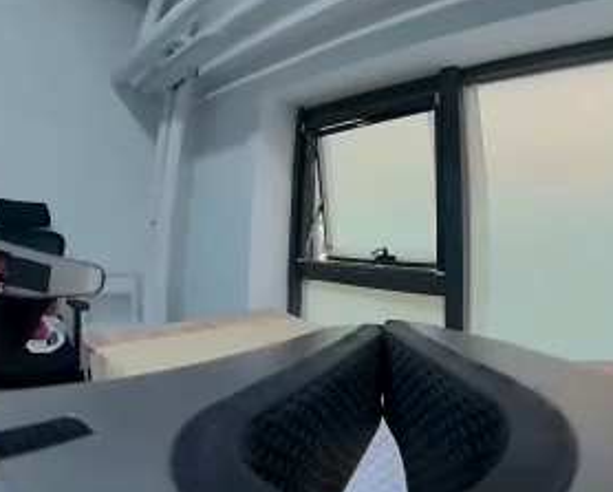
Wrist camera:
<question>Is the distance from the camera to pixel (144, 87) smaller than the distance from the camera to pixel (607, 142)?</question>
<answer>no</answer>
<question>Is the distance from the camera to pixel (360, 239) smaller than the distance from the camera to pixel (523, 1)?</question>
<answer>no</answer>
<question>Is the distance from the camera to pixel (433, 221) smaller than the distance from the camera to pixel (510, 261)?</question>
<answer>no</answer>
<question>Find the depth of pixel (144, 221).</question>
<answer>233 cm</answer>
